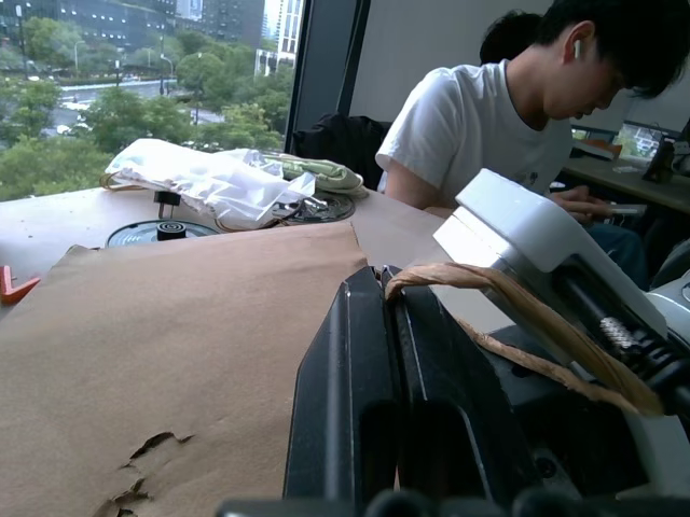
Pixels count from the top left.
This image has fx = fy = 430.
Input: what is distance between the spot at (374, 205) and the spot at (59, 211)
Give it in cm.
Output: Approximately 47.4 centimeters.
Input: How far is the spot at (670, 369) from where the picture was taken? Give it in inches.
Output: I'd estimate 2.8 inches.
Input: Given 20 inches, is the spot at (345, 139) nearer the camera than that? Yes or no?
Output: No.
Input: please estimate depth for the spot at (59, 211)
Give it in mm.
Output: About 491 millimeters.
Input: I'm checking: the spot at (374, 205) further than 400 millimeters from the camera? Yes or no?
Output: Yes.
